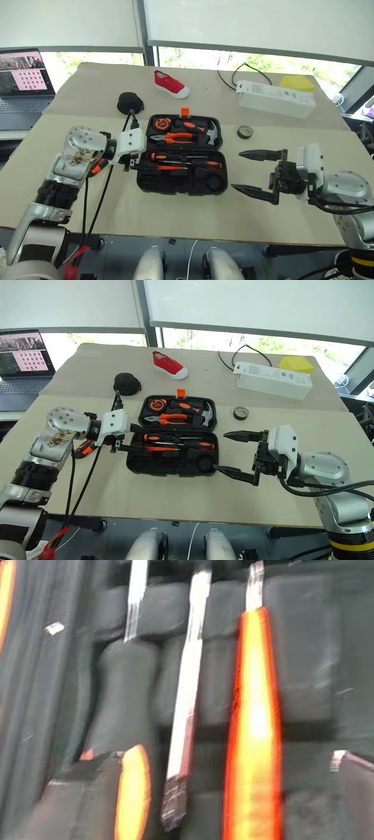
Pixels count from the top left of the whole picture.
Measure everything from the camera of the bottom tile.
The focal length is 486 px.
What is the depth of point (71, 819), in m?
0.098
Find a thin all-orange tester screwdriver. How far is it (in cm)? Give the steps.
Position in the image: (249, 790)
Opposite edges: (224, 790), (281, 791)
Size in the image = sqrt((281 - 224)^2 + (791 - 790)^2) = 57 px
Real size: about 1.6 cm
Distance = focal length * real size / size in the image = 486 * 1.6 / 57 = 13.6 cm
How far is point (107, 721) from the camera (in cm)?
15.0
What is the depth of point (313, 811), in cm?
12.9
